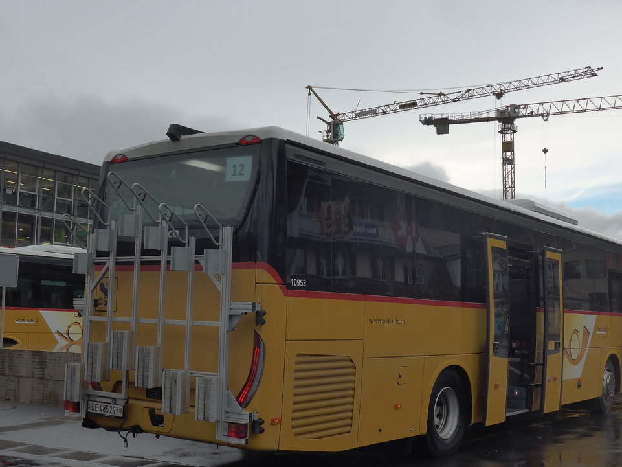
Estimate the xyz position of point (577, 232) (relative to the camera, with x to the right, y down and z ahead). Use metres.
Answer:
(4.70, -0.02, 12.80)

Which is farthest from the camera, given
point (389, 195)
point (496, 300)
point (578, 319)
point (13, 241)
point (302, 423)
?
point (13, 241)

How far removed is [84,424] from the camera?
25.2 feet

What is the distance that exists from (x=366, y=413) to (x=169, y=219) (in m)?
2.84

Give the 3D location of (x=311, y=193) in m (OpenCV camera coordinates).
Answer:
(0.00, -0.38, 7.16)

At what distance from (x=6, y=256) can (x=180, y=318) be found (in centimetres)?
802

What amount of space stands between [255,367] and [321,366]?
808mm

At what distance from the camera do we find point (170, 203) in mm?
7574

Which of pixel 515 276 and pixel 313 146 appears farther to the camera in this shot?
pixel 515 276

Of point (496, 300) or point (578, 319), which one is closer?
point (496, 300)

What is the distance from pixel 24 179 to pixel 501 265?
134 ft

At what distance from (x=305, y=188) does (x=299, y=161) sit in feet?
0.86

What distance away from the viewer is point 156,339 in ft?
24.1

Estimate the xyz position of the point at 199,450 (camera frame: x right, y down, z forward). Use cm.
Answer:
(-146, 282, 951)

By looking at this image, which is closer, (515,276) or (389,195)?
(389,195)

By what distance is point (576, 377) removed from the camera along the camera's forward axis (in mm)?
12193

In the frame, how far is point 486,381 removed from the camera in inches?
377

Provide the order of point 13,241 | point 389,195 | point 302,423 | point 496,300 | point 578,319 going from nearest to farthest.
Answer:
1. point 302,423
2. point 389,195
3. point 496,300
4. point 578,319
5. point 13,241

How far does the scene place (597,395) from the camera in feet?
43.3

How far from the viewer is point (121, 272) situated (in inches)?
305

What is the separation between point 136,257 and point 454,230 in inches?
161

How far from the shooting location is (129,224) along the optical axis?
7223 mm

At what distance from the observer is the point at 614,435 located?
36.5 ft
